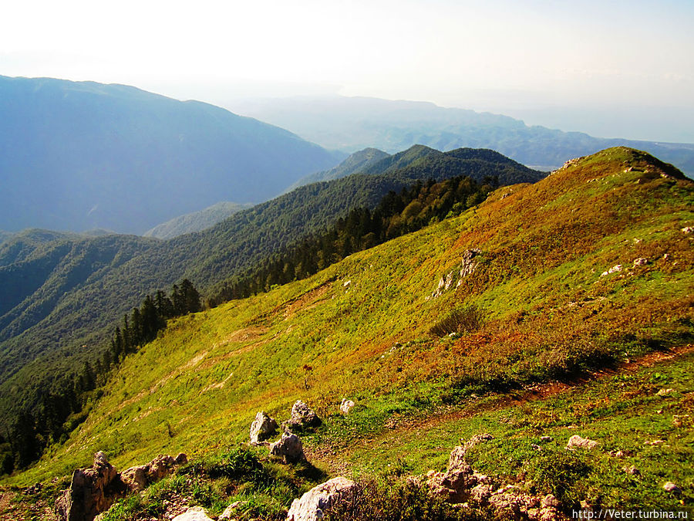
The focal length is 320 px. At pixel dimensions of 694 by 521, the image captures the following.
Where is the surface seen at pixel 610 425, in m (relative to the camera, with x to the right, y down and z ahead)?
(8.29, 5.20, 10.02)

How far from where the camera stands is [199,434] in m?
24.1

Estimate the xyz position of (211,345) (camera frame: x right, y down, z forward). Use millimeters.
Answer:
(-23020, 14428, 54156)

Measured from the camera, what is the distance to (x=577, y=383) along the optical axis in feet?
44.1

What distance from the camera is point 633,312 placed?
15.6 m

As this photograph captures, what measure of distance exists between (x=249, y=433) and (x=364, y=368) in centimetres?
868

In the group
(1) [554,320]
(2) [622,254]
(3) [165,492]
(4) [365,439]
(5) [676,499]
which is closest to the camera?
(5) [676,499]

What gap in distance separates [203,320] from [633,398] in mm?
73050

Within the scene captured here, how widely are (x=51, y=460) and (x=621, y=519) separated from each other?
6226 cm

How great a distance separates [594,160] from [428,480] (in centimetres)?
5199

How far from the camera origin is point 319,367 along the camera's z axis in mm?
30719

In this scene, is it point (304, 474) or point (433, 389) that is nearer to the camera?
point (304, 474)

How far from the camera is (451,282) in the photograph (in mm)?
31281

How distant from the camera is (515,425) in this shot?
468 inches

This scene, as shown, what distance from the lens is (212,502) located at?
970cm

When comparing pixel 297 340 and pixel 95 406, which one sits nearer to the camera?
pixel 297 340

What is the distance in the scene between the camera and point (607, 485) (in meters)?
7.23

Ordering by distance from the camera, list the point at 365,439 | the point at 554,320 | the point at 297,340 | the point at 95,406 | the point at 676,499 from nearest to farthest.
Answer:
the point at 676,499 → the point at 365,439 → the point at 554,320 → the point at 297,340 → the point at 95,406

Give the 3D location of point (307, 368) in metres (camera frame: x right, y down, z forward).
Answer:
(-4.03, 10.96, 32.31)

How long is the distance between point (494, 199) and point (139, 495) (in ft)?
201

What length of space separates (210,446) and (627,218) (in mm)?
35563

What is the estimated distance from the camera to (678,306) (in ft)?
48.4

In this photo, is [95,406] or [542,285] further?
[95,406]
